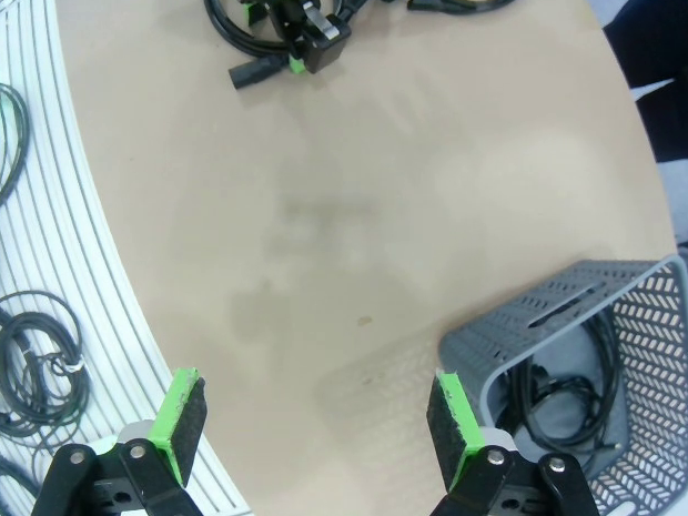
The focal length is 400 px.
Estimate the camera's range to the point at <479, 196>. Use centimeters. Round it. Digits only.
36
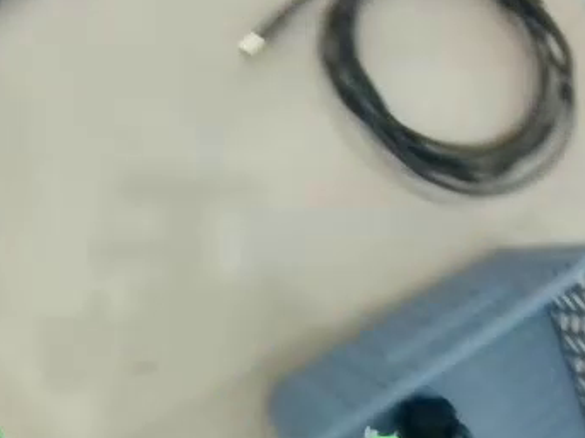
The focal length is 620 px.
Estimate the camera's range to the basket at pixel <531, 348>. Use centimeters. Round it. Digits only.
40
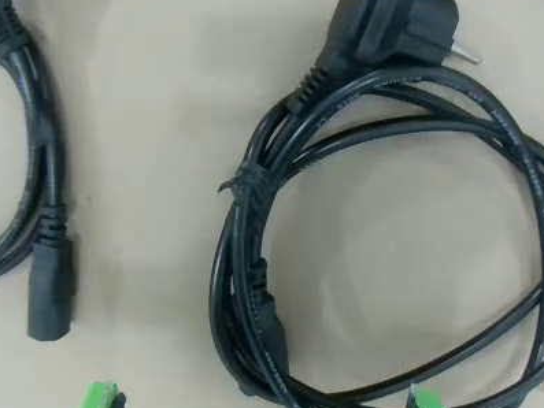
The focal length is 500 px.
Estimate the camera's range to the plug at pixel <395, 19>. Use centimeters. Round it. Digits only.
16
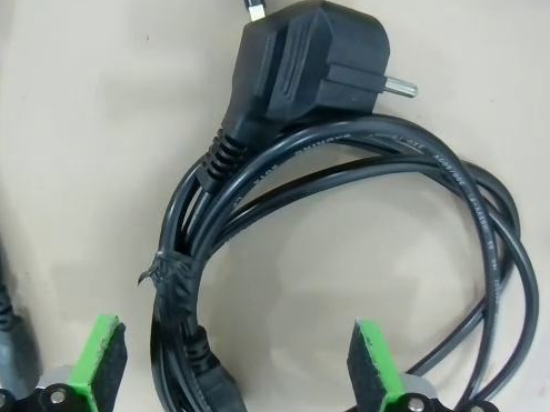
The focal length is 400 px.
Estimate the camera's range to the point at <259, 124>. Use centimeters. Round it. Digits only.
11
